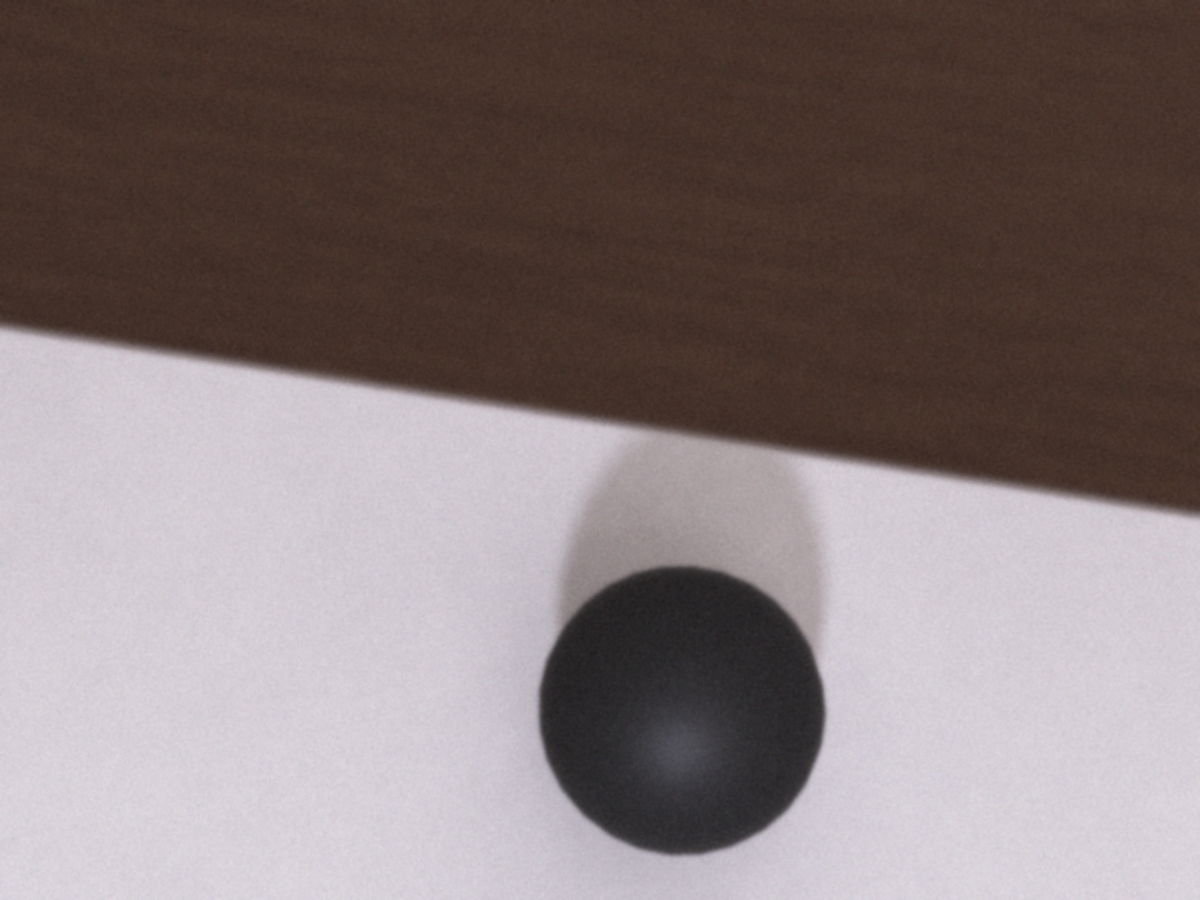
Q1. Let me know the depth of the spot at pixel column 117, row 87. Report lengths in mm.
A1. Approx. 1210 mm.

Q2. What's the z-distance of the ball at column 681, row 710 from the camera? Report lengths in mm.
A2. Approx. 224 mm.

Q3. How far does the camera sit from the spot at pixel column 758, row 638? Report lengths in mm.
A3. Approx. 230 mm.

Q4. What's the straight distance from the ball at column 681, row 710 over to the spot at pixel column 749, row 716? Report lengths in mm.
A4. Approx. 9 mm.

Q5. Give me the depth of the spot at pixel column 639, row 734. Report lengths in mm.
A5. Approx. 225 mm.

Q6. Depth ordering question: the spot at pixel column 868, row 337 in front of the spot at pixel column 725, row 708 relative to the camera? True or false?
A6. False.

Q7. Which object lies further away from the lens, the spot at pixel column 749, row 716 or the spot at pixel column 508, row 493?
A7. The spot at pixel column 508, row 493.

